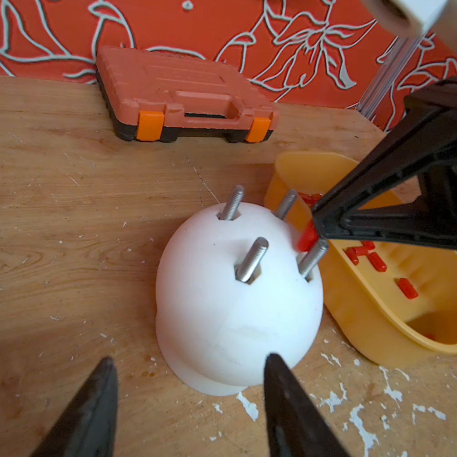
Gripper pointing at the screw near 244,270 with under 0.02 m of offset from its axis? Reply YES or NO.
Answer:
NO
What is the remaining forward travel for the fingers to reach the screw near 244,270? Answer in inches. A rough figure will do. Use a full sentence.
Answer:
The forward offset of the screw near 244,270 from the gripper's fingertips along the gripper's pointing direction is 3 in.
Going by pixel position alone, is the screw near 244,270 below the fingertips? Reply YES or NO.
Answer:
NO.
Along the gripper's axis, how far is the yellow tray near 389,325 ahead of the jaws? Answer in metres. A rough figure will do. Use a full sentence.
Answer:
The remaining forward travel before the fingers are even with the yellow tray near 389,325 is 0.11 m.
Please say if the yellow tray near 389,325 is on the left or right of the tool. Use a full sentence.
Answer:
To center on the yellow tray near 389,325, the arm must translate right.
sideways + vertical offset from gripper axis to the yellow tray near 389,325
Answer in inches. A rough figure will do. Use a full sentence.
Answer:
The in-plane displacement from the gripper axis to the yellow tray near 389,325 amounts to 6 in right and 4 in down.
